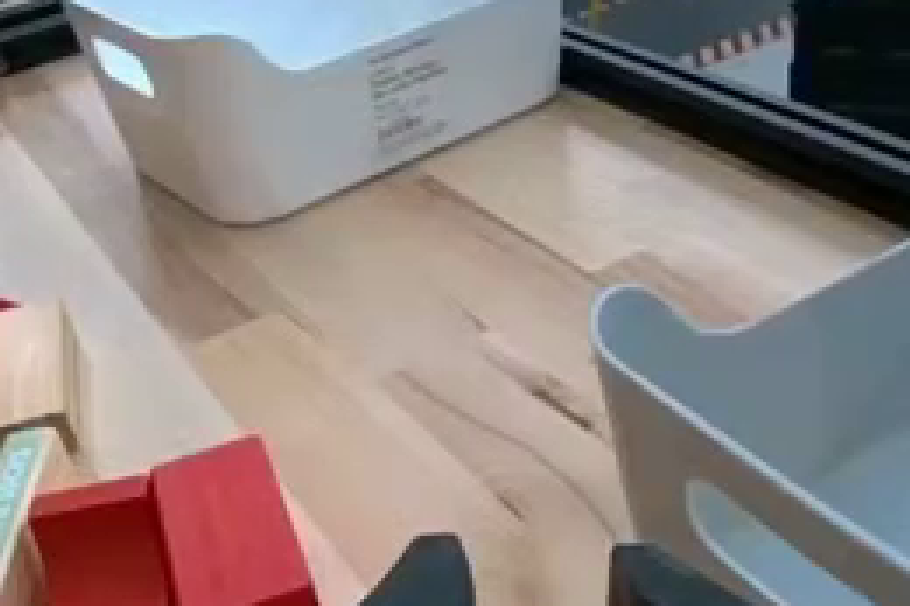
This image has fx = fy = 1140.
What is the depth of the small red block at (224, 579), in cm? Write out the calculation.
True size ≈ 2.9 cm
Opposite edges: (177, 595), (300, 554)
Apparent size = √((300 - 177)² + (595 - 554)²) = 130 px
Depth = focal length · true size / apparent size = 1140 · 2.9 / 130 = 25.4 cm
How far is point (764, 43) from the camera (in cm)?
285.0
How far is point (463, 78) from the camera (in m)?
0.492
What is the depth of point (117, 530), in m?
0.283
